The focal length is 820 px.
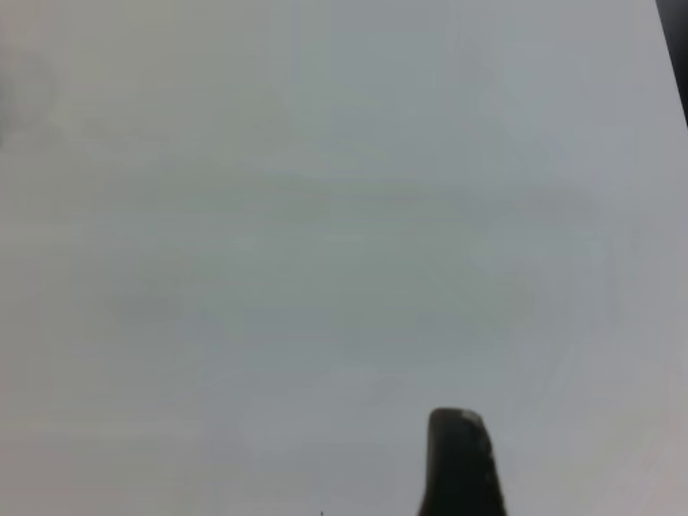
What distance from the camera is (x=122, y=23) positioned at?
598 mm

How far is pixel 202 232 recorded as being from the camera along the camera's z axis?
0.521 meters

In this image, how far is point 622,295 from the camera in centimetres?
51.5

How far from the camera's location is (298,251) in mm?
518

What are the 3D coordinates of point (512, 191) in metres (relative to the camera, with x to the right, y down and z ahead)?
(0.111, -0.044, 0.546)

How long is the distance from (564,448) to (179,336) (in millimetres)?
229

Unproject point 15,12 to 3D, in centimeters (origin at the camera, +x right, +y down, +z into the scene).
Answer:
(-24.0, -17.9, 59.8)

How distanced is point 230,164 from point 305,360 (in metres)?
0.147

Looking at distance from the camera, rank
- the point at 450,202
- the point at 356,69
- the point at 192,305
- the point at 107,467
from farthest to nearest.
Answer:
1. the point at 356,69
2. the point at 450,202
3. the point at 192,305
4. the point at 107,467

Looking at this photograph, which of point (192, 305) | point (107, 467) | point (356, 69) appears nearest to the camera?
point (107, 467)

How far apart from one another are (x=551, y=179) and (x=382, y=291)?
14.3 cm

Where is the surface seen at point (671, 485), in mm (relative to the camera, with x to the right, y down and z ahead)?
(179, 124, 462)

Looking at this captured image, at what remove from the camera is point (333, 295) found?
0.505 meters

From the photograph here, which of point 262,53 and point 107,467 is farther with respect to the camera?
point 262,53

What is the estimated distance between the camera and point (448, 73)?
0.591 m

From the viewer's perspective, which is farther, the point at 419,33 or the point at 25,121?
the point at 419,33

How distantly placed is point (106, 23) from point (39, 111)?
8.8 centimetres

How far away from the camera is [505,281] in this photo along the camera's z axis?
0.516 meters

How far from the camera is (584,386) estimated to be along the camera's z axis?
0.486 m

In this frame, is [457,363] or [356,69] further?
[356,69]

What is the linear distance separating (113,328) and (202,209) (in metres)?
0.096

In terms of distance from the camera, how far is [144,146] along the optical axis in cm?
54.9

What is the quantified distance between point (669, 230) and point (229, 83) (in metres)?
0.311
